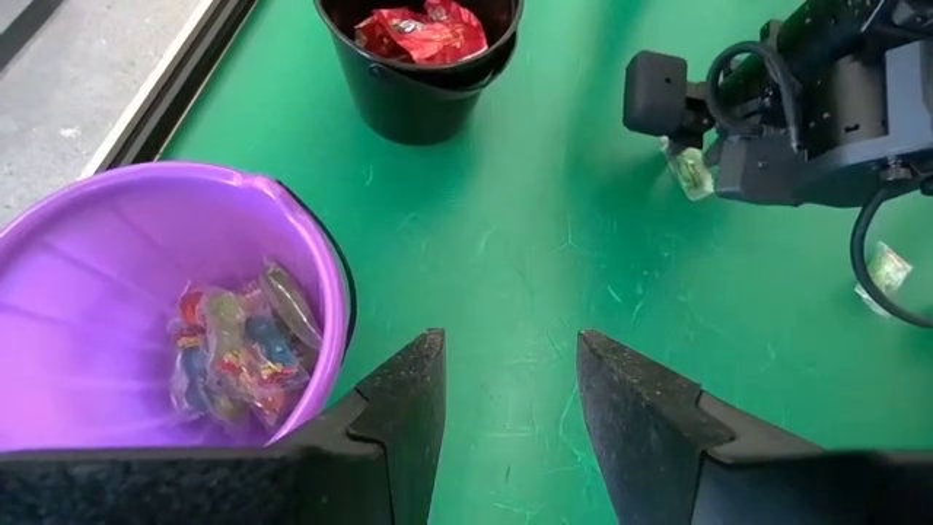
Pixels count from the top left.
[request] Would the gripper still be short of the black cup near [416, 99] after advancing 120 millimeters in the direction it points? Return a boolean.
[reply] True
[request] Give me the in-plane correction for aiming the gripper at the black cup near [416, 99].
[reply] Left by 50 millimeters / up by 53 millimeters
[request] Along the gripper's pointing direction, how far is the fingertip plane from the purple cup near [156, 226]?
[reply] 158 millimeters
